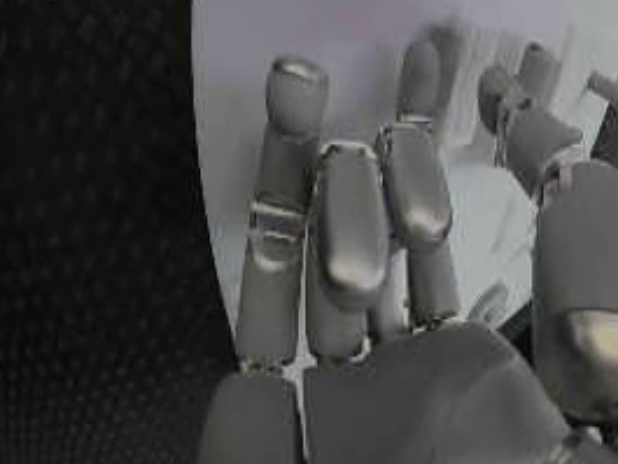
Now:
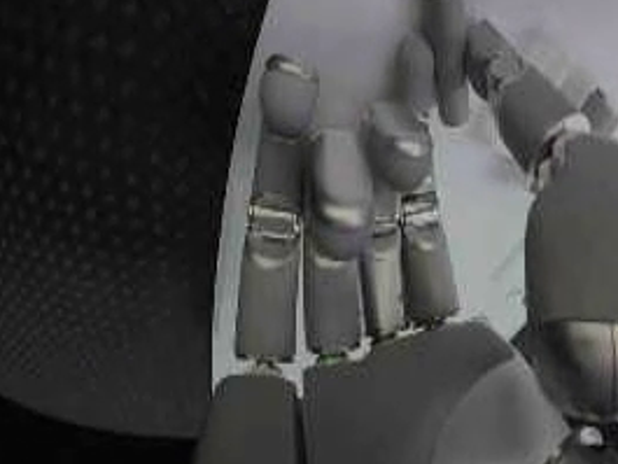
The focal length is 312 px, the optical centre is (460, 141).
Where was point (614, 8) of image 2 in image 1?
out of view
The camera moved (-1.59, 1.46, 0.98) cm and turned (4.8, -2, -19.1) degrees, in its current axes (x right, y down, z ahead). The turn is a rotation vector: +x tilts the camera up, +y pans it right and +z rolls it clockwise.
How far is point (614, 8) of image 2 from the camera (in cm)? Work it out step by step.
Match in image 1: out of view, so can't triangulate
Depth by eye ≈ 16.5 cm
